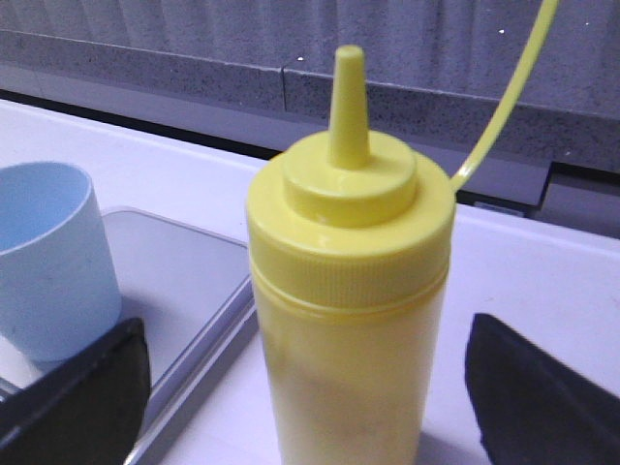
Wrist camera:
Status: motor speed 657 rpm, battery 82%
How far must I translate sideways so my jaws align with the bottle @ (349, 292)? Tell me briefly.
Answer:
8 mm right or so.
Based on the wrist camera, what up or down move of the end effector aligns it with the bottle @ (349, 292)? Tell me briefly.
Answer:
Roughly 8 mm up.
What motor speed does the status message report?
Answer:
657 rpm
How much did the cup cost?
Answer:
The photo can't show what the cup cost, so I can't tell.
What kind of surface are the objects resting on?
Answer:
A plain white tabletop
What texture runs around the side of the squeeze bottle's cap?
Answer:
The side of the cap has fine vertical ridges.
